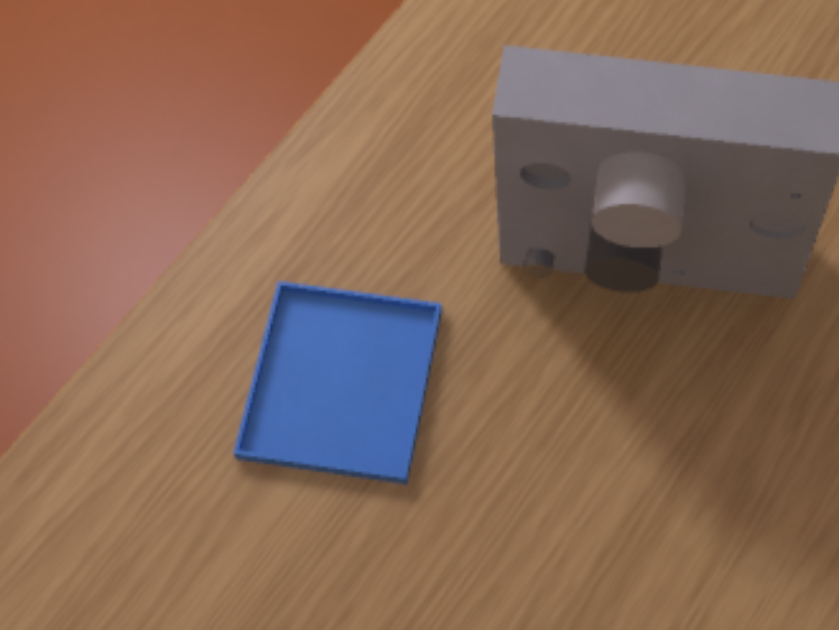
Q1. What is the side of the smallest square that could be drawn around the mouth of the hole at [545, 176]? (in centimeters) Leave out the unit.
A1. 2.9

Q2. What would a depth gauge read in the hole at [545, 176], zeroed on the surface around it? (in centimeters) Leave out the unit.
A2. 0.8

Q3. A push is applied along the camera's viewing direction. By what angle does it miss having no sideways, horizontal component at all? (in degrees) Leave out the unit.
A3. 25

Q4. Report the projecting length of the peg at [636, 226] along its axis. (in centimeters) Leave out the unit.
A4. 3.2

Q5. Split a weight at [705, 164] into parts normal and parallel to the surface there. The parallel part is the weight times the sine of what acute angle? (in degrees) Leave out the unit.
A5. 90

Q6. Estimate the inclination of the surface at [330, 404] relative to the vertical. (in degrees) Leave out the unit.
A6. 90

